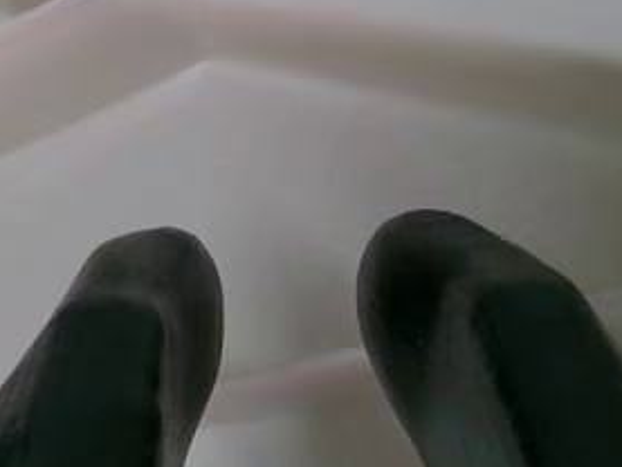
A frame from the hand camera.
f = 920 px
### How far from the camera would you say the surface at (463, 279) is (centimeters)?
7.9

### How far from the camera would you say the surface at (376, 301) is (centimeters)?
9.7

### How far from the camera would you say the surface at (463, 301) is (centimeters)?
7.8

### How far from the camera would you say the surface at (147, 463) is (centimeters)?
6.0

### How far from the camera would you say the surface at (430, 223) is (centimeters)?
9.6

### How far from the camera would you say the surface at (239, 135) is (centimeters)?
14.9

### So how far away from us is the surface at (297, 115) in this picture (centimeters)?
14.6

